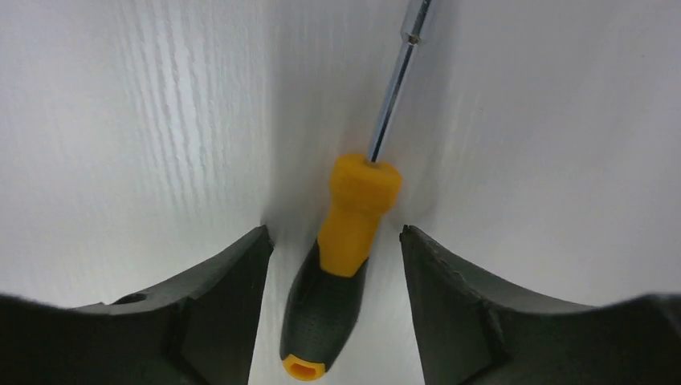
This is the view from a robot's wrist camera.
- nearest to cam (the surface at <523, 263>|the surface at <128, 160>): surface at <128, 160>
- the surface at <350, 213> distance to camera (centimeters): 13
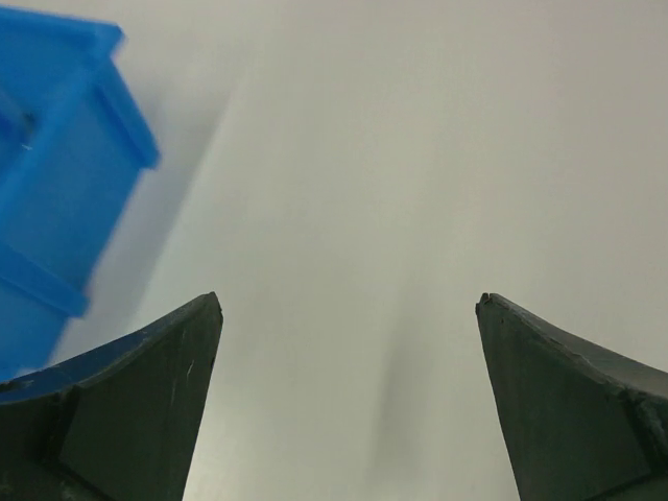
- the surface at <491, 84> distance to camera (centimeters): 43
